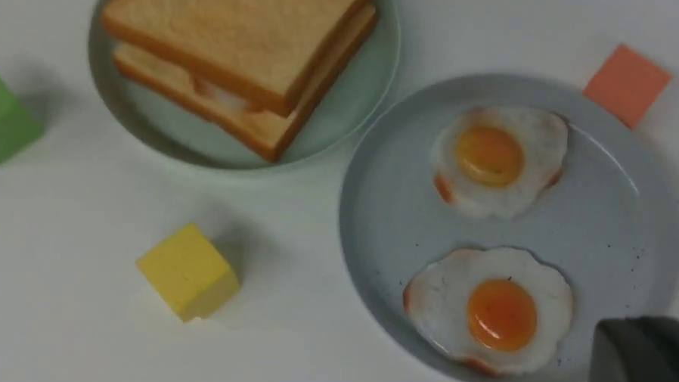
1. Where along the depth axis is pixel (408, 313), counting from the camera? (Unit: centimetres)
36.6 centimetres or so.
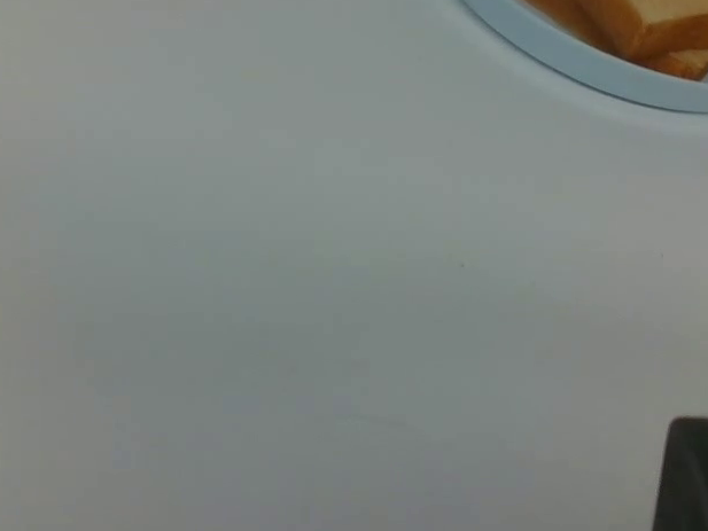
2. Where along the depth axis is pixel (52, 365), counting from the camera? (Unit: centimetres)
24.1 centimetres or so.
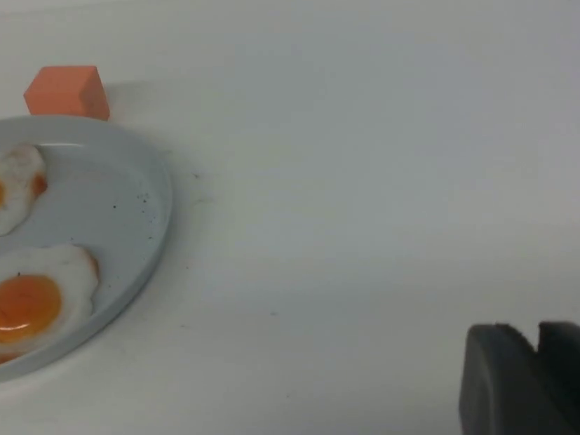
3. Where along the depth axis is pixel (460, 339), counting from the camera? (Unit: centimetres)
27.6 centimetres or so.
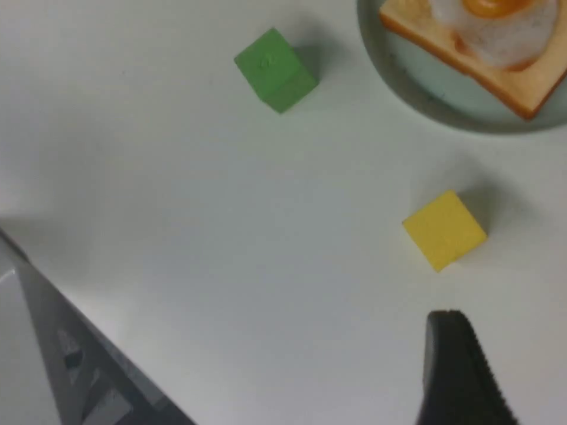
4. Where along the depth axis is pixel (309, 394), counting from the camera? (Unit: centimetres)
34.9 centimetres or so.
